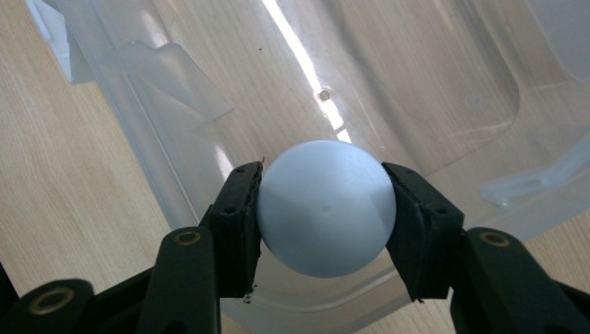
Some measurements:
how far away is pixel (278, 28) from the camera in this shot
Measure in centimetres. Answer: Pixel (278, 28) is at a depth of 18.6 centimetres.
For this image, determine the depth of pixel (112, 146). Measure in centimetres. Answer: The camera is separated from pixel (112, 146) by 18.6 centimetres.
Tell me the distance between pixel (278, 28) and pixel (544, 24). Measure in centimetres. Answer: Taking depth into account, pixel (278, 28) and pixel (544, 24) are 16.4 centimetres apart.
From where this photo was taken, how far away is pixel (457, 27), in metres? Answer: Relative to the camera, pixel (457, 27) sits at a depth of 0.186 metres.
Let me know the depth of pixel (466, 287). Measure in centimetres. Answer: The range from the camera to pixel (466, 287) is 6.5 centimetres.
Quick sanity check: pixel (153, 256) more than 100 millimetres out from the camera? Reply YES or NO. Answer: YES
